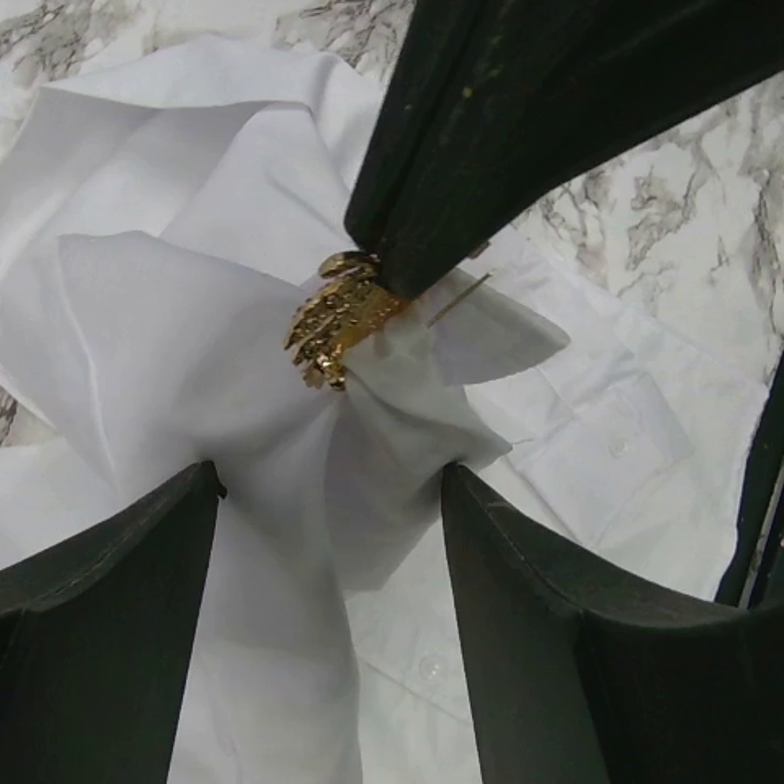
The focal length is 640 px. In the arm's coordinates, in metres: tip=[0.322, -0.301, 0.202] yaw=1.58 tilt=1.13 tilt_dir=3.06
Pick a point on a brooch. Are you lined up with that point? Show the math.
Brooch: pixel (340, 319)
Where the gripper would land, going straight down: (326, 480)
Offset right in the image ≈ -0.005 m (as if seen from straight overhead; perspective puts the point's pixel right of the landing spot)
Offset up in the image ≈ 0.020 m
Image right, in the arm's axes = (cos(yaw), sin(yaw)) = (cos(1.58), sin(1.58)) = (-0.009, 1.000)
Image up, in the arm's axes = (-sin(yaw), cos(yaw)) = (-1.000, -0.009)
Move = offset right · image right + offset up · image up = -0.005 · (-0.009, 1.000) + 0.020 · (-1.000, -0.009) = (-0.020, -0.005) m
Target = tip + move = (0.322, -0.301) + (-0.020, -0.005) = (0.302, -0.306) m
Length of the move = √((-0.020)² + (-0.005)²) = 0.021 m
Lined up (within 0.02 m)? 0.021 ≥ 0.02, so no
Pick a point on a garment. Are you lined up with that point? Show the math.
Garment: pixel (154, 327)
Where the gripper would land, going straight down: (326, 480)
Offset right in the image ≈ -0.041 m
Offset up in the image ≈ 0.035 m
Image right, in the arm's axes = (cos(yaw), sin(yaw)) = (cos(1.58), sin(1.58)) = (-0.009, 1.000)
Image up, in the arm's axes = (-sin(yaw), cos(yaw)) = (-1.000, -0.009)
Move = offset right · image right + offset up · image up = -0.041 · (-0.009, 1.000) + 0.035 · (-1.000, -0.009) = (-0.035, -0.041) m
Target = tip + move = (0.322, -0.301) + (-0.035, -0.041) = (0.287, -0.342) m
Length of the move = √((-0.035)² + (-0.041)²) = 0.054 m
Lined up (within 0.02 m)? 0.054 ≥ 0.02, so no
